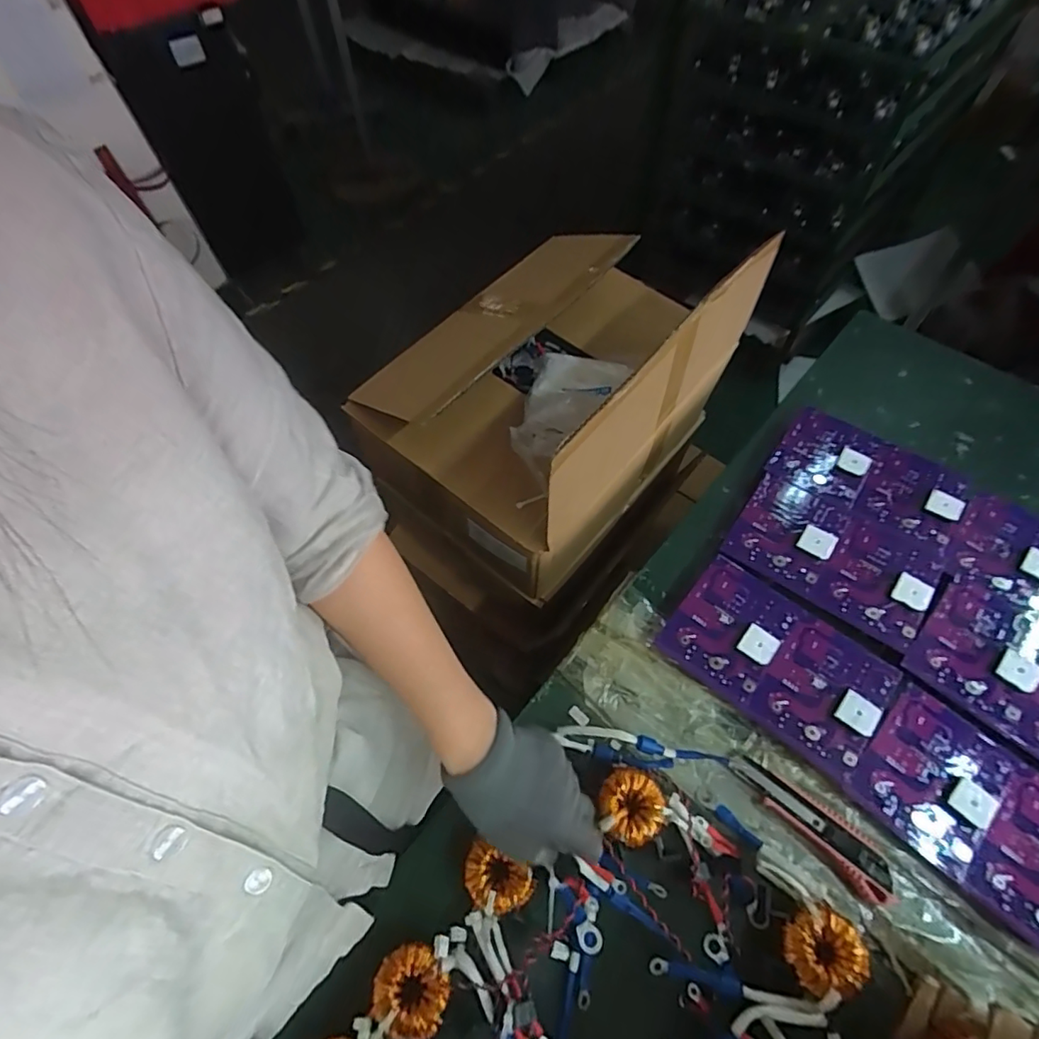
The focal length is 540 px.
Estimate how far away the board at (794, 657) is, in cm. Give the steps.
Edge pixels: (686, 595), (875, 732)
Physical size parallel to the image plane ≈ 22.9 cm
Size in pixels = sqrt((875 - 686)^2 + (732 - 595)^2) = 233 px
Depth = focal length * physical size / size in pixels = 540 * 22.9 / 233 = 53.1 cm
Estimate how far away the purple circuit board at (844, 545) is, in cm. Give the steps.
Edge pixels: (763, 472), (944, 574)
Physical size parallel to the image plane ≈ 23.0 cm
Size in pixels = sqrt((944 - 763)^2 + (574 - 472)^2) = 208 px
Depth = focal length * physical size / size in pixels = 540 * 23.0 / 208 = 59.7 cm
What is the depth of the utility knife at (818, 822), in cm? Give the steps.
Edge pixels: (741, 754), (890, 901)
Physical size parallel to the image plane ≈ 18.4 cm
Size in pixels = sqrt((890 - 741)^2 + (901 - 754)^2) = 209 px
Depth = focal length * physical size / size in pixels = 540 * 18.4 / 209 = 47.5 cm
